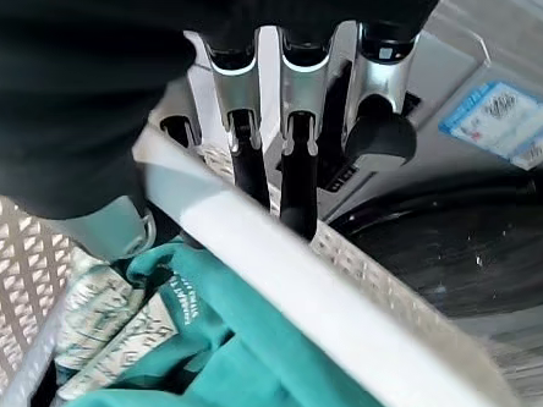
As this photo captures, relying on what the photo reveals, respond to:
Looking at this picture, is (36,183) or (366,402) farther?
(366,402)

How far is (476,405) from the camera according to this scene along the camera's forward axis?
9.0cm

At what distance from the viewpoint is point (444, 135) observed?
39.6 cm

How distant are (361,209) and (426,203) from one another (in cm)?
7.4

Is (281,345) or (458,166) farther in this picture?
(458,166)

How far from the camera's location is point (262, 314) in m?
0.13

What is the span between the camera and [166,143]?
0.10m

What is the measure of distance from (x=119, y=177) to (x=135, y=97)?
0.02m

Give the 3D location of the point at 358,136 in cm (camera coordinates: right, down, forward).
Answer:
(2.8, -2.1, 12.6)

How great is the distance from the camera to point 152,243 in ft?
0.36

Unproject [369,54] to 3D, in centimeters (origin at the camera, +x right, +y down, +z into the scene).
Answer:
(2.9, -4.4, 12.0)

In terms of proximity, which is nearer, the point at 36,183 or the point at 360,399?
the point at 36,183

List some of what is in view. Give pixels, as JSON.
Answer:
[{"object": "round door", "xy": [488, 243]}]

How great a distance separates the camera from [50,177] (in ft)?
0.22

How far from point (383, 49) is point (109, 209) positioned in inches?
3.45

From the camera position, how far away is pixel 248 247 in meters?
0.10

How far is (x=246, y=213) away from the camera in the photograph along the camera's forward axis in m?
0.10
